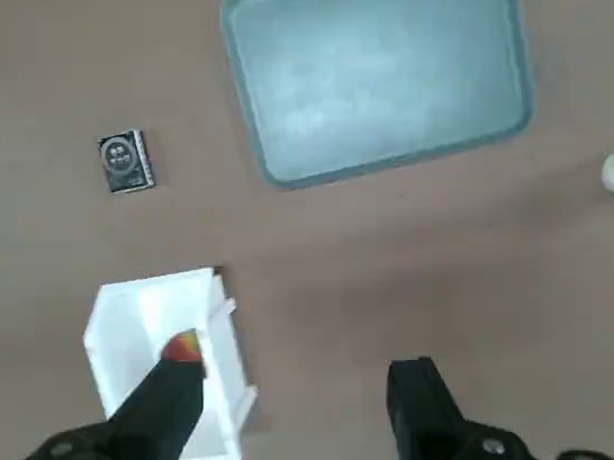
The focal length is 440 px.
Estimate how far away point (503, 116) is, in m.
0.537
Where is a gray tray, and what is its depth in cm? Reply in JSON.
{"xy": [379, 56], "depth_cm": 53.7}
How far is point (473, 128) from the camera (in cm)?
54.3
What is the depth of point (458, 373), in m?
0.601
